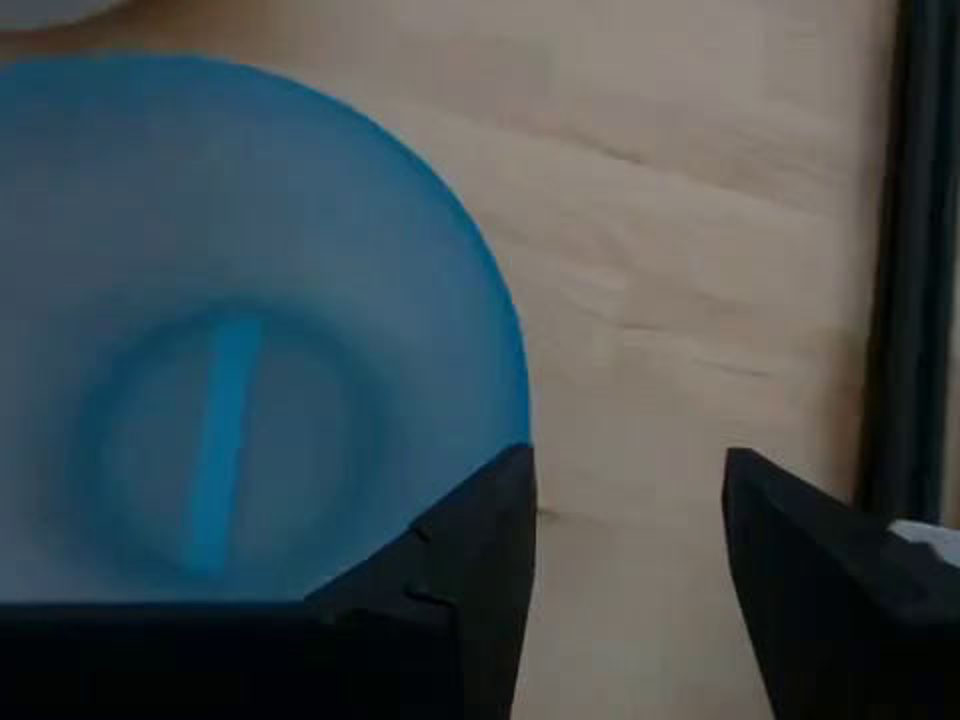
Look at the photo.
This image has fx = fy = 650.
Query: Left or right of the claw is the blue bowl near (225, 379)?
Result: left
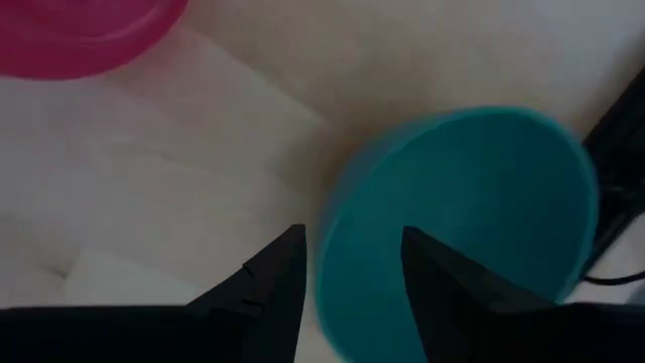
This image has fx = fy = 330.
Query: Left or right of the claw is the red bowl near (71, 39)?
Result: left
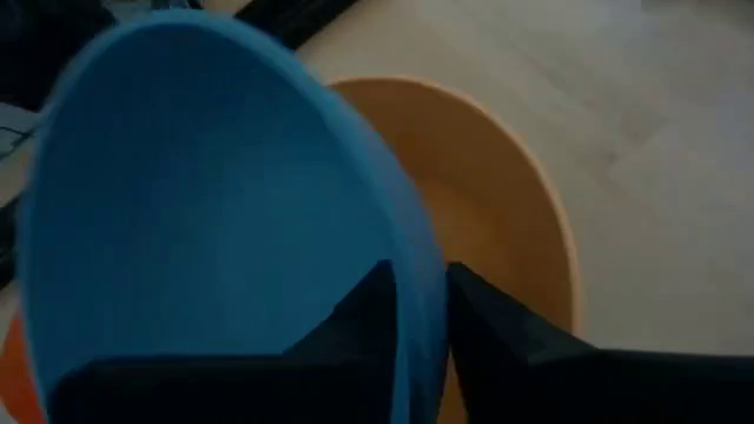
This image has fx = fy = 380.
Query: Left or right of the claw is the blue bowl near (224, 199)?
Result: left
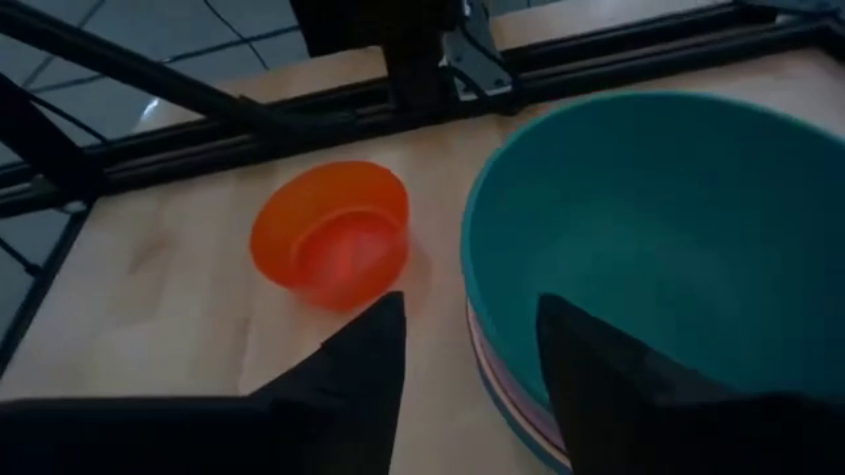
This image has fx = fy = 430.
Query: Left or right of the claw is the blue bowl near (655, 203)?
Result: right
